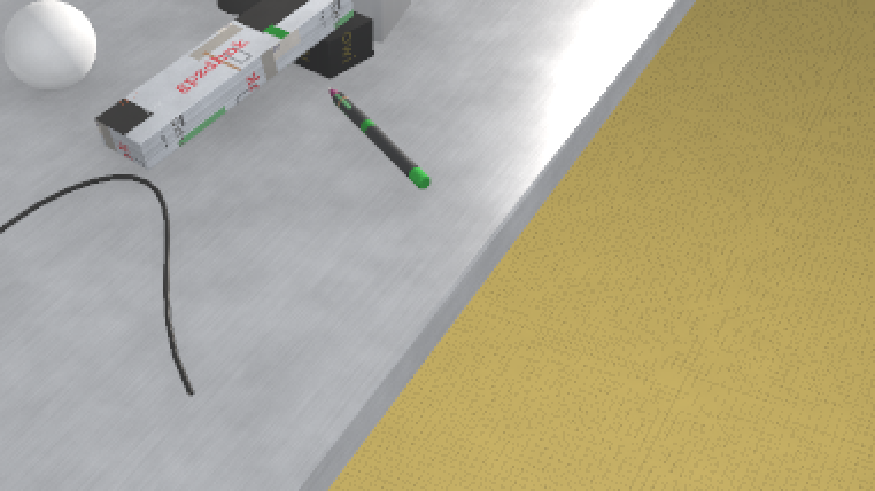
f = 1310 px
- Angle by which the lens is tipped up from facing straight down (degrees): 53°
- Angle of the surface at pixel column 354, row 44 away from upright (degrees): 1°
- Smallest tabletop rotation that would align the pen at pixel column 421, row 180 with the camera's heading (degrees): 31°
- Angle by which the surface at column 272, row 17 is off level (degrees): 11°
